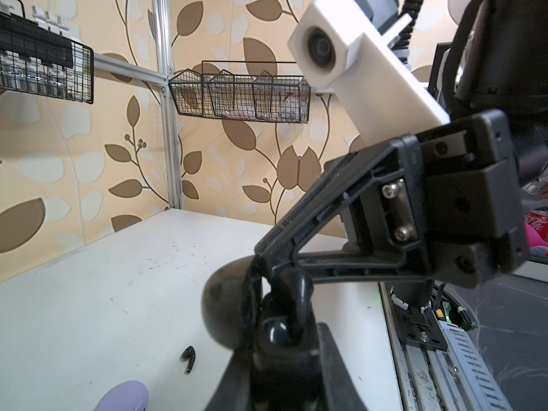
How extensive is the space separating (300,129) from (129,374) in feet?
2.158

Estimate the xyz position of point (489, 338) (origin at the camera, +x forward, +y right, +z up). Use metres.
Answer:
(0.359, 0.358, -0.207)

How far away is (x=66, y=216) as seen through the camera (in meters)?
0.582

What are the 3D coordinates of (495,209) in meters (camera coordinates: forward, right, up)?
(0.085, 0.087, -0.002)

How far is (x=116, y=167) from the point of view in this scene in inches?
27.12

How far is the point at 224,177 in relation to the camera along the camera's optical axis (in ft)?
2.797

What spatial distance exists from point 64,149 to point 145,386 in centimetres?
53.9

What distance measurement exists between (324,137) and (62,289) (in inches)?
27.54

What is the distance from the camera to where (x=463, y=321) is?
0.395m

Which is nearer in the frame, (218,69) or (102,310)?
(102,310)

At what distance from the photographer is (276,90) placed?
653 millimetres

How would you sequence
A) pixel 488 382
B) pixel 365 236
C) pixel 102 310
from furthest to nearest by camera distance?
pixel 102 310 → pixel 488 382 → pixel 365 236

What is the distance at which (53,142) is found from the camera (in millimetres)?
541

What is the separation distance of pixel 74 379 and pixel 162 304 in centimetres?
13.5

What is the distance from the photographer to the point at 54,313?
394 mm

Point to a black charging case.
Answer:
(224, 313)

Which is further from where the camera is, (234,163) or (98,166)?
(234,163)

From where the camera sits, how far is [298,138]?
0.733m
